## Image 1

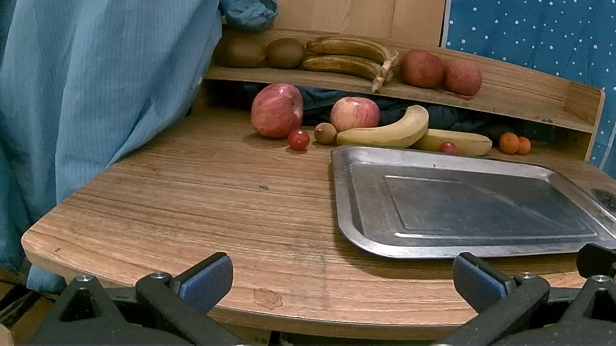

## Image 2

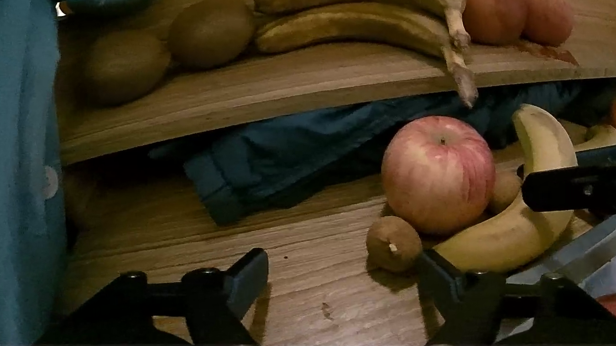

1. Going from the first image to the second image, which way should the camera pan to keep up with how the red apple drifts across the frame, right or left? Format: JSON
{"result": "right"}
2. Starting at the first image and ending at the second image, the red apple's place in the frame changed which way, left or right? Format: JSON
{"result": "right"}
